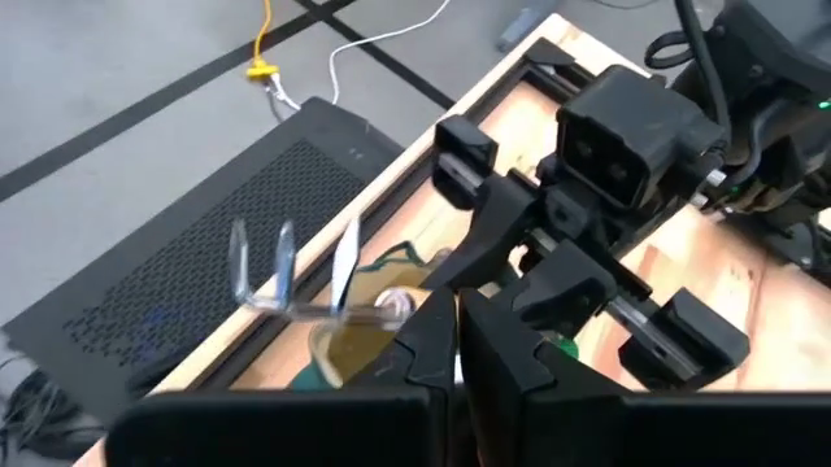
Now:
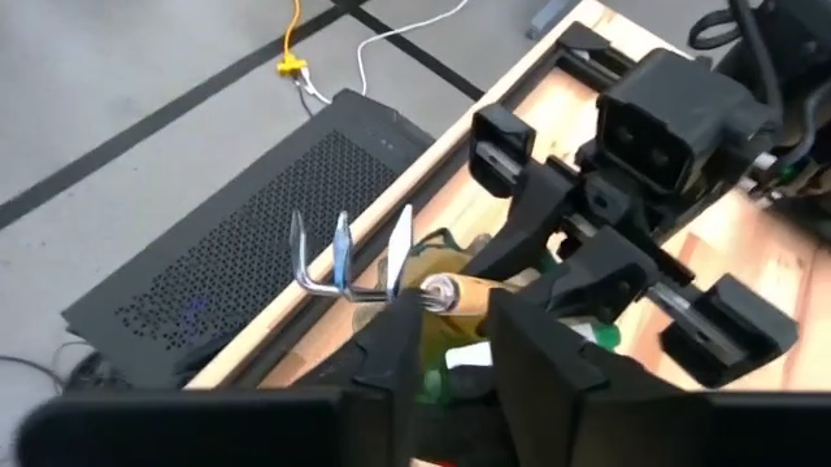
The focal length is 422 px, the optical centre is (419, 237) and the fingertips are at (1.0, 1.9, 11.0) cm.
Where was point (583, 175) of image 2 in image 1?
[544, 189]
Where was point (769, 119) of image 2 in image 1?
[719, 138]
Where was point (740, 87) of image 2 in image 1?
[692, 105]
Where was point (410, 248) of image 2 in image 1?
[358, 266]
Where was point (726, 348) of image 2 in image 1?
[682, 362]
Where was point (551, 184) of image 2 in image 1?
[512, 198]
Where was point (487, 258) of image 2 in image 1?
[447, 273]
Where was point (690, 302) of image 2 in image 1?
[647, 317]
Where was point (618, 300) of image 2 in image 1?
[578, 314]
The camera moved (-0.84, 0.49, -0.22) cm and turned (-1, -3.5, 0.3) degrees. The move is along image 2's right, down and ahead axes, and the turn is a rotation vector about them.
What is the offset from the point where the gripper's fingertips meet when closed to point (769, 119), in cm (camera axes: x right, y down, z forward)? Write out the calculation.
Same point in image 1: (719, 138)
Lens distortion: small
Corrected for the turn = (719, 138) rotated by (1, 3.5, -0.3) degrees = (761, 124)
Disparity in x = 761 - 769 = -8 px, too small to triangulate
Depth: about 16.0 cm
Right of the camera: about 13.5 cm
Down from the camera: about -4.5 cm
From the fingertips = (right, down, depth) - fingertips = (13.5, -4.5, 16.0) - (1.0, 1.9, 11.0) = (12.5, -6.4, 5.0) cm
Is that point where the fingertips would close? no
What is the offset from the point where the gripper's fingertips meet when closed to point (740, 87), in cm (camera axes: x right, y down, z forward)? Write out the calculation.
Same point in image 1: (692, 105)
Lens distortion: small
Corrected for the turn = (692, 105) rotated by (1, 3.5, -0.3) degrees = (731, 89)
Disparity in x = 731 - 740 = -9 px, too small to triangulate
Depth: about 16.5 cm
Right of the camera: about 12.8 cm
Down from the camera: about -6.0 cm
From the fingertips = (right, down, depth) - fingertips = (12.8, -6.0, 16.5) - (1.0, 1.9, 11.0) = (11.8, -7.9, 5.5) cm
Is that point where the fingertips would close? no
